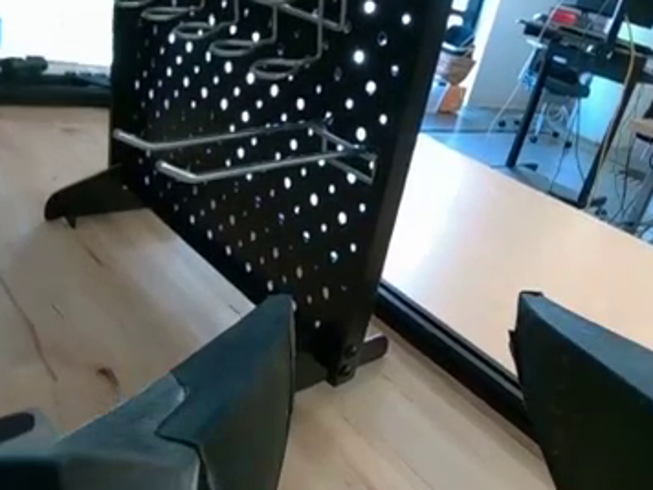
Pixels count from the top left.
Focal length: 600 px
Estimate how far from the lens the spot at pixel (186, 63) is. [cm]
40.7 centimetres
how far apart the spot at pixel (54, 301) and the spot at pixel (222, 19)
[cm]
21.0 centimetres
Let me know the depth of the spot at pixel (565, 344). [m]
0.083 metres
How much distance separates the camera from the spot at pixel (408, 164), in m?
0.280 metres
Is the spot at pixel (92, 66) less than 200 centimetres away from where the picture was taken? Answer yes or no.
yes
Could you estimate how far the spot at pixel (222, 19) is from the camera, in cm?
36.2 centimetres
